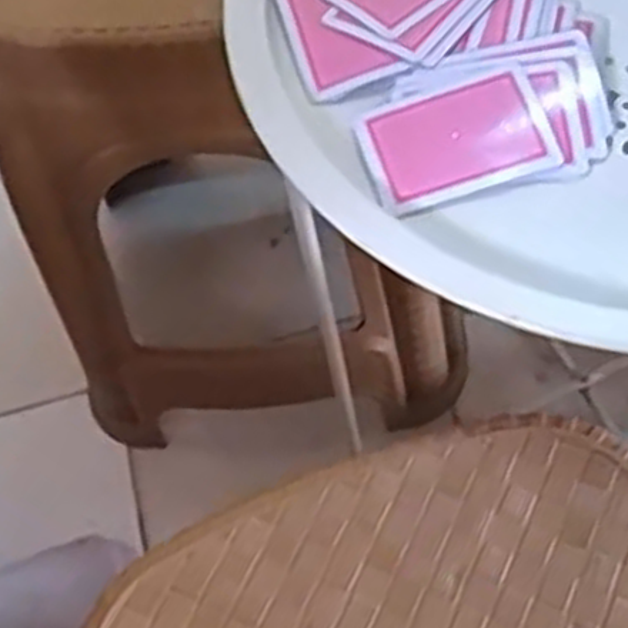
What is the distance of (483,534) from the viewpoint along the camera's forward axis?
428 mm

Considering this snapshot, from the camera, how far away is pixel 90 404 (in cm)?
96.0

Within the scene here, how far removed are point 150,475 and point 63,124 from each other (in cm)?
40.8

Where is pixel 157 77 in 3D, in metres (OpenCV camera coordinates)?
(-0.091, -0.139, 0.606)

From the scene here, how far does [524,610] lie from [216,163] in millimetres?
764

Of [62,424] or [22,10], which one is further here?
[62,424]

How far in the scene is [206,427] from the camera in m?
0.95

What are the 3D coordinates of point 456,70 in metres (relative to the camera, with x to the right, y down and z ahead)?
(0.068, -0.117, 0.485)

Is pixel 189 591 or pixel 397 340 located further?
pixel 397 340

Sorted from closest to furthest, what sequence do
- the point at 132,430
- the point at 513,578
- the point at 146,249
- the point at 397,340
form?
1. the point at 513,578
2. the point at 397,340
3. the point at 132,430
4. the point at 146,249

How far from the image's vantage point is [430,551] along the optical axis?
0.43 metres

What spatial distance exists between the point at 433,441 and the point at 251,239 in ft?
2.14

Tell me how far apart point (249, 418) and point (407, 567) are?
52.1 cm

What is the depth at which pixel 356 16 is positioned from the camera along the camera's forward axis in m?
0.51

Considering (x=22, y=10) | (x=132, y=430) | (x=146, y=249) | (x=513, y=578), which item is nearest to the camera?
(x=513, y=578)

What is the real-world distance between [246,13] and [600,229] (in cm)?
21.6

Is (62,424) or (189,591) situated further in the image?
(62,424)

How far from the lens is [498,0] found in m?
0.52

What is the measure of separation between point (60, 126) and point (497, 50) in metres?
0.30

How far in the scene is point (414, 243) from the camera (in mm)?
430

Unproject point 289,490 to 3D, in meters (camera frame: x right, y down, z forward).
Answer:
(-0.010, 0.076, 0.444)

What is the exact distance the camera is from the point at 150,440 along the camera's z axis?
0.95m

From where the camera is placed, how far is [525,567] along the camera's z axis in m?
0.42
